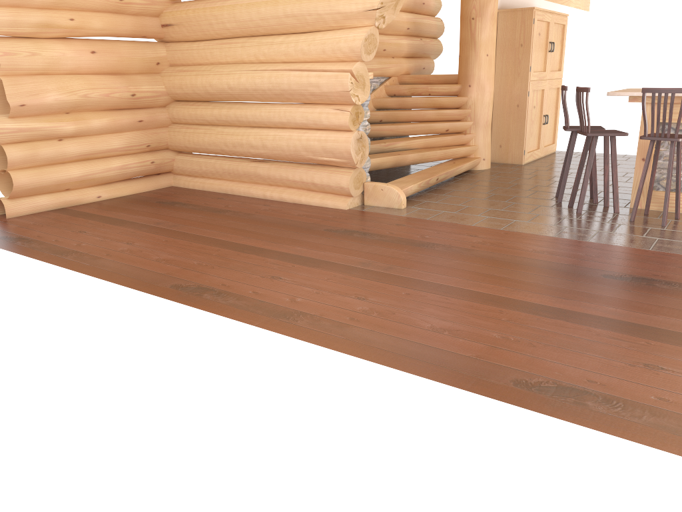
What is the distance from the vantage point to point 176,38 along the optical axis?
801 cm

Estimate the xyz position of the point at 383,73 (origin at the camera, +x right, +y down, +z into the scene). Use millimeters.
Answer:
(657, -2839, 9173)

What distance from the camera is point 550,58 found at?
9.97 meters

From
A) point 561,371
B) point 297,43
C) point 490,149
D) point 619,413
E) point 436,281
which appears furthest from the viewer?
point 490,149

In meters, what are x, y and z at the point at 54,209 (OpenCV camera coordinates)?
(-3.47, -0.56, 7.15)

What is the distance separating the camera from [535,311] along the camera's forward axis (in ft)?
12.7

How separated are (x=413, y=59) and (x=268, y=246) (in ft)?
18.8

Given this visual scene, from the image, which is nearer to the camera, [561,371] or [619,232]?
[561,371]

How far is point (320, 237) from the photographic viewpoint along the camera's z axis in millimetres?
5727

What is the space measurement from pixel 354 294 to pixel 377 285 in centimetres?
26

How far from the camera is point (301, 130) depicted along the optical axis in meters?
7.03

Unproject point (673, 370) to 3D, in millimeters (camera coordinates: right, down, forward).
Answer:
(1739, 598, 3093)

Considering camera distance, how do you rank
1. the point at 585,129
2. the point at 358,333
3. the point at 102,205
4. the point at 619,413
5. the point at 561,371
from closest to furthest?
the point at 619,413 < the point at 561,371 < the point at 358,333 < the point at 585,129 < the point at 102,205

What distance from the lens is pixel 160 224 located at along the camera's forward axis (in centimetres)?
634

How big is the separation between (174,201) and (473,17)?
5110 mm

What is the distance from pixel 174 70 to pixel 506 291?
5.81m

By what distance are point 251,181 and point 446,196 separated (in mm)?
2521

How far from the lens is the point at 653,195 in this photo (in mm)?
6471

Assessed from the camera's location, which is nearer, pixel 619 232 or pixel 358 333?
pixel 358 333

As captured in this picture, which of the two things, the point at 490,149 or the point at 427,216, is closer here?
the point at 427,216

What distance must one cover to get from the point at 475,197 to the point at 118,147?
4.65m

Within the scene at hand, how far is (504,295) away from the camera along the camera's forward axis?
4155 millimetres

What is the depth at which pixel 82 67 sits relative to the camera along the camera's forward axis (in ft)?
23.6
